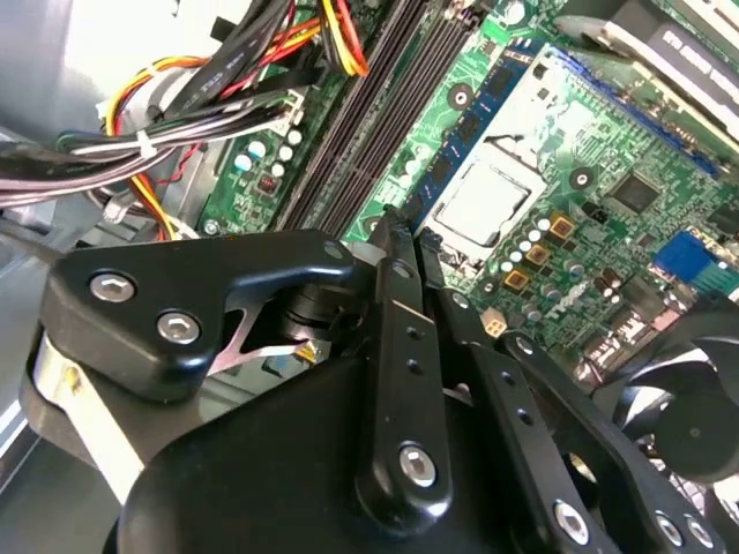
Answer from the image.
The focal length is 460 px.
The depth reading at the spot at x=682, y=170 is 22.3 cm.
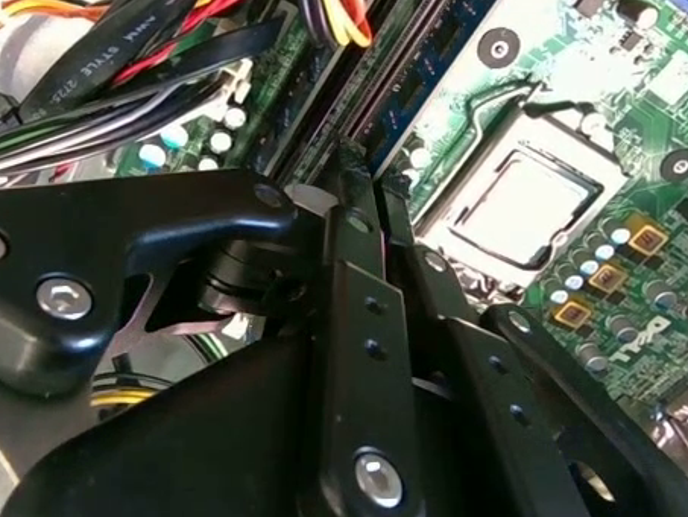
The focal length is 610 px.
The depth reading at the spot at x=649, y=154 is 19.1 cm.
